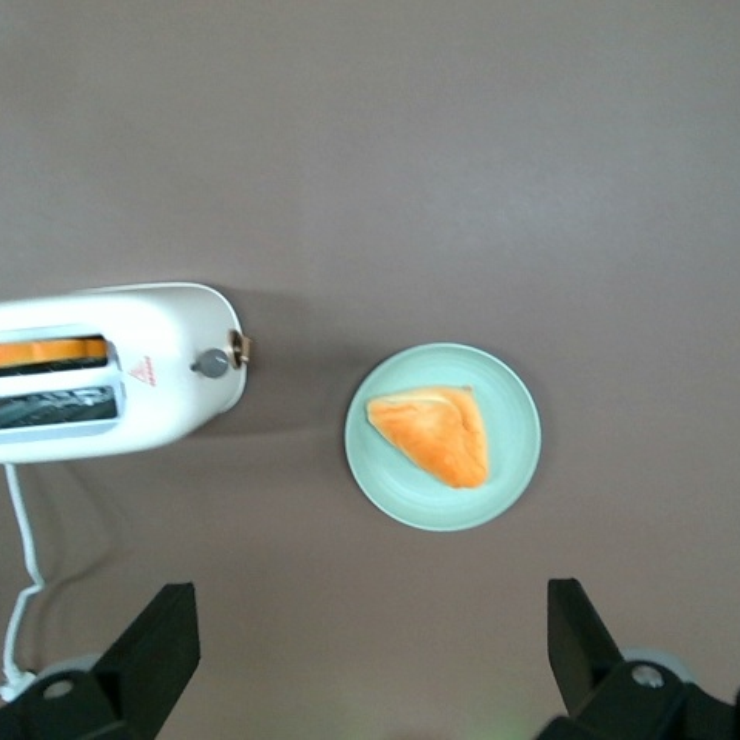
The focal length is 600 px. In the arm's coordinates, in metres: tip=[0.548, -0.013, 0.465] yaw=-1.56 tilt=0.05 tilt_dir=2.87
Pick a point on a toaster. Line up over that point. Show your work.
Toaster: at (164, 410)
Where the gripper would land: (413, 345)
Offset right in the picture ≈ -0.192 m
Offset up in the picture ≈ -0.026 m
Picture right, in the arm's axes = (cos(yaw), sin(yaw)) = (cos(-1.56), sin(-1.56)) = (0.011, -1.000)
Picture up, in the arm's axes = (-sin(yaw), cos(yaw)) = (1.000, 0.011)
Move = offset right × picture right + offset up × picture up = -0.192 × (0.011, -1.000) + (-0.026) × (1.000, 0.011) = (-0.028, 0.192) m
New position = tip + move = (0.548, -0.013) + (-0.028, 0.192) = (0.520, 0.179) m
Length of the move = √((-0.028)² + 0.192²) = 0.194 m
Lined up already (within 0.02 m)? 0.194 ≥ 0.02, so no
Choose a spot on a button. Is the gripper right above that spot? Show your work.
Button: at (210, 364)
Where the gripper would land: (413, 345)
Offset right in the picture ≈ -0.159 m
Offset up in the picture ≈ 0.007 m, after correcting for the viewing angle (in raw pixels, the point is below the landing spot)
Picture right, in the arm's axes = (cos(yaw), sin(yaw)) = (cos(-1.56), sin(-1.56)) = (0.011, -1.000)
Picture up, in the arm's axes = (-sin(yaw), cos(yaw)) = (1.000, 0.011)
Move = offset right × picture right + offset up × picture up = -0.159 × (0.011, -1.000) + 0.007 × (1.000, 0.011) = (0.005, 0.159) m
New position = tip + move = (0.548, -0.013) + (0.005, 0.159) = (0.553, 0.146) m
Length of the move = √(0.005² + 0.159²) = 0.159 m
Lined up (within 0.02 m)? 0.159 ≥ 0.02, so no
